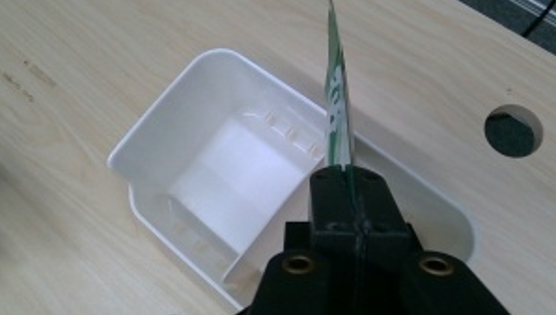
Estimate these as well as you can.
Camera distance of the point at [260, 30] (inches)? Format: JSON
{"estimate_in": 16}
Camera distance of the point at [81, 293] (inches)? Format: JSON
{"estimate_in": 14}
Camera distance of the point at [202, 252] (inches)? Format: JSON
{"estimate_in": 13}
Camera distance of the point at [230, 230] (inches)? Format: JSON
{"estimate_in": 14}
Camera distance of the point at [351, 297] (inches)? Format: JSON
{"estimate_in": 3}
Camera distance of the point at [456, 246] (inches)? Format: JSON
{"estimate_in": 10}
